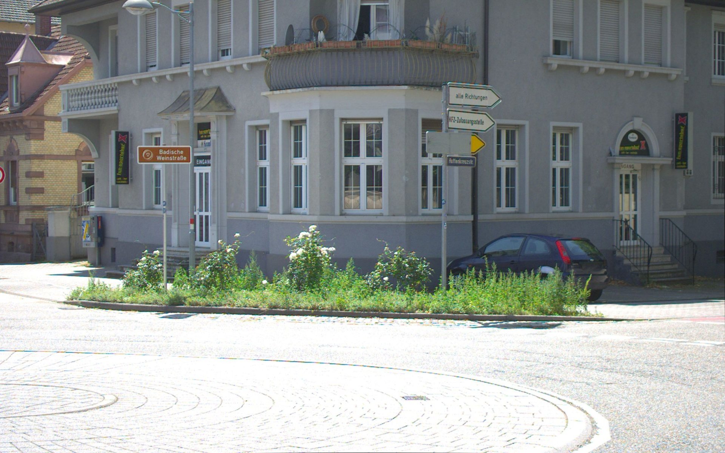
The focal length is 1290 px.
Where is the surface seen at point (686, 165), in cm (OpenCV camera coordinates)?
(912, -156, 3614)

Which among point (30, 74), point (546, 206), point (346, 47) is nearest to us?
point (346, 47)

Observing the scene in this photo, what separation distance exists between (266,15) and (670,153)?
11.8 metres

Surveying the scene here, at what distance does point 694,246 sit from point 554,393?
84.3 feet

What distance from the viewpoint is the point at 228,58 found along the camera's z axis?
1370 inches

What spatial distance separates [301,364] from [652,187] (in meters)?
23.4

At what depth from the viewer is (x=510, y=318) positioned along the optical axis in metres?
21.0

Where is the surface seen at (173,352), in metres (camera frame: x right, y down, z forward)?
(-2.28, 1.58, 15.79)

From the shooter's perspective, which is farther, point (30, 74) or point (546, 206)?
point (30, 74)

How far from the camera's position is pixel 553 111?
33.0 m

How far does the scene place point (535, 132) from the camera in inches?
1292

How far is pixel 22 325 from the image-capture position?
1927 cm

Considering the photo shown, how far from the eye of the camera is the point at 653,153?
117 ft

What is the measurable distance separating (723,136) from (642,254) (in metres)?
6.81

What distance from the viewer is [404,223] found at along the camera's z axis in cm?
2943

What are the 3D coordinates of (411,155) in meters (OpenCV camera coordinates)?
(1.16, -1.51, 29.44)

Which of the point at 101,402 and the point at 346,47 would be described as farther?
the point at 346,47

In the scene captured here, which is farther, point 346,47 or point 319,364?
point 346,47

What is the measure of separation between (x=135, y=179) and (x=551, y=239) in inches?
604

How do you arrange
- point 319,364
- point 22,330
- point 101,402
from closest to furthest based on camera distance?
1. point 101,402
2. point 319,364
3. point 22,330

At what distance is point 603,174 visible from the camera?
112 feet

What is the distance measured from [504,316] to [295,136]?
11199 mm

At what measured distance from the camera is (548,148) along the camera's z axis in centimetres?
3292
